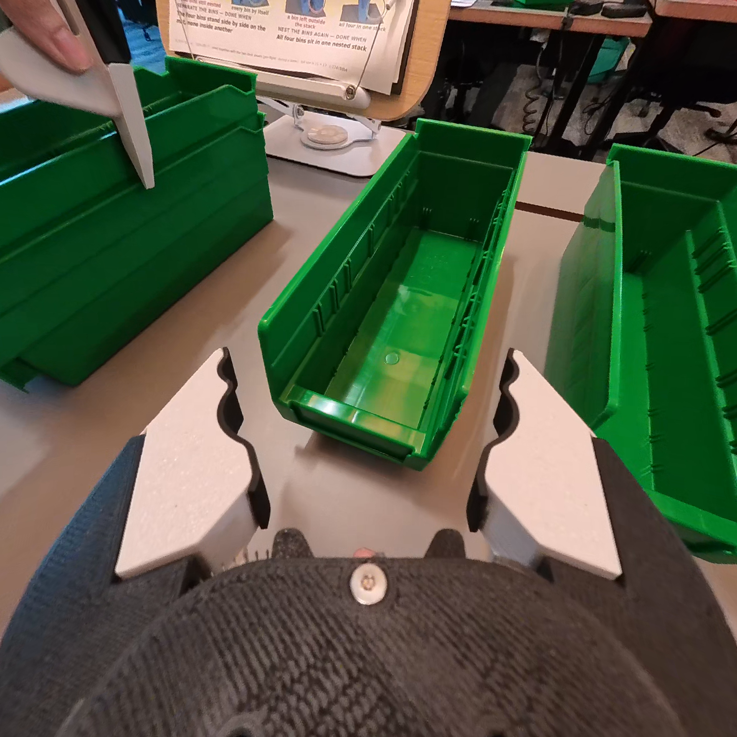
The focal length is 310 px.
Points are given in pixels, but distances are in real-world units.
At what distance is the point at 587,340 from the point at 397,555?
171 mm

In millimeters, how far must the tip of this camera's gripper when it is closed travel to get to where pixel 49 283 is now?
209

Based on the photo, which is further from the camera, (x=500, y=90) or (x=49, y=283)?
(x=500, y=90)

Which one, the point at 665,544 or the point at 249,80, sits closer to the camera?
the point at 665,544

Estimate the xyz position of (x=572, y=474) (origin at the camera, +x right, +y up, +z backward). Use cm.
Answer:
(4.8, -2.5, -7.2)

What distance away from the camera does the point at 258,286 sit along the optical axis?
31.2 centimetres

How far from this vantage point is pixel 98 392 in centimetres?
24.3

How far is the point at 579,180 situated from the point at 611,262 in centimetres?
35.6

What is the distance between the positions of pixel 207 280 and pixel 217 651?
335mm

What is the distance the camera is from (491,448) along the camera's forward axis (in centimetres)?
7.9

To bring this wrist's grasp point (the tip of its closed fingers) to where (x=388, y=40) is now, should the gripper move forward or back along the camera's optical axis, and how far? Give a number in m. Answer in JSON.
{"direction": "forward", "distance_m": 0.151}

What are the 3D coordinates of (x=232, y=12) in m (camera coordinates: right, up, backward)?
(-0.148, 0.388, -0.337)

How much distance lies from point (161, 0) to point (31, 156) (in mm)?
298

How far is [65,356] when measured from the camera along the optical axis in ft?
0.73

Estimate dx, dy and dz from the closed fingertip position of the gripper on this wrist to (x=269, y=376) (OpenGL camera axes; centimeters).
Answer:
(-5.4, -1.9, -1.7)

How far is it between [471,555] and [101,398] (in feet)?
0.95

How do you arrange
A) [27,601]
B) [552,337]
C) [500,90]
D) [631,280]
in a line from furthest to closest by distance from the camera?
[500,90] > [631,280] > [552,337] > [27,601]

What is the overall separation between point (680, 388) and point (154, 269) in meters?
0.41

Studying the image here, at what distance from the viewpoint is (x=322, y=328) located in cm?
20.9

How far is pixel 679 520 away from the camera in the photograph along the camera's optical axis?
5.99 inches

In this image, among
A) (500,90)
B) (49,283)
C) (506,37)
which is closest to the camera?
(49,283)

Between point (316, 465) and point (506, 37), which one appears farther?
point (506, 37)

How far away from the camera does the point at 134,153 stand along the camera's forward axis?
20.0cm

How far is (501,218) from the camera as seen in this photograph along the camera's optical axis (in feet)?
0.77

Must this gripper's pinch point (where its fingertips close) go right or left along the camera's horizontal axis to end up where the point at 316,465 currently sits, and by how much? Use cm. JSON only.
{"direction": "left", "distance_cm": 3.7}

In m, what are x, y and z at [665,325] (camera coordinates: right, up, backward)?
(0.250, 0.036, -0.261)

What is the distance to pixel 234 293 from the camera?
1.002 feet
